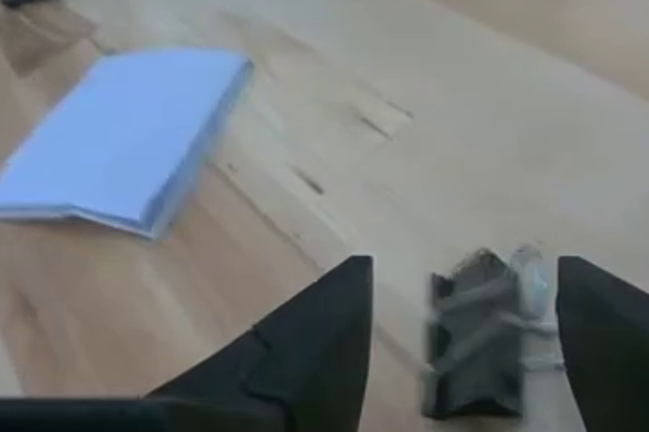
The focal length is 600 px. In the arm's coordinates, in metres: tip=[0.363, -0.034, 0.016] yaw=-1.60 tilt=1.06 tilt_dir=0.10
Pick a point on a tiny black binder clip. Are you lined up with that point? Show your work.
Tiny black binder clip: at (471, 336)
Where the gripper would land if lowered straight down: (482, 328)
Error right in the picture ≈ -0.003 m
Error up in the picture ≈ -0.001 m
Picture right, in the arm's axes = (cos(yaw), sin(yaw)) = (cos(-1.60), sin(-1.60)) = (-0.029, -1.000)
Picture up, in the arm's axes = (-sin(yaw), cos(yaw)) = (1.000, -0.029)
Move = error right × picture right + error up × picture up = -0.003 × (-0.029, -1.000) + (-0.001) × (1.000, -0.029) = (-0.001, 0.003) m
Goal = tip + move = (0.363, -0.034) + (-0.001, 0.003) = (0.362, -0.031) m
Distance to move = √((-0.001)² + 0.003²) = 0.003 m
Lined up (within 0.02 m)? 0.003 < 0.02, so yes
